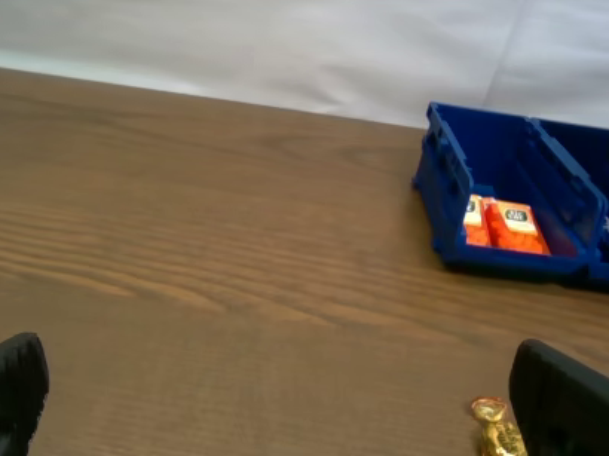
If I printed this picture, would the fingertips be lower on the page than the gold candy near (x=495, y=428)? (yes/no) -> No.
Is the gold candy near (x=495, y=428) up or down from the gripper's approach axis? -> Down.
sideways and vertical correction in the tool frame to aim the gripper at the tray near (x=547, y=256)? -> 19.2 cm to the right; 13.0 cm down.
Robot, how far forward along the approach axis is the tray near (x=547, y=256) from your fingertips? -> 23.9 cm.
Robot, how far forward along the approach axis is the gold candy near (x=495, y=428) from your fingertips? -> 11.1 cm.
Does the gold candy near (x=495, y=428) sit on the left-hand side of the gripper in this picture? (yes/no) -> no
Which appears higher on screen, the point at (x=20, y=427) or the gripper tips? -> The gripper tips.
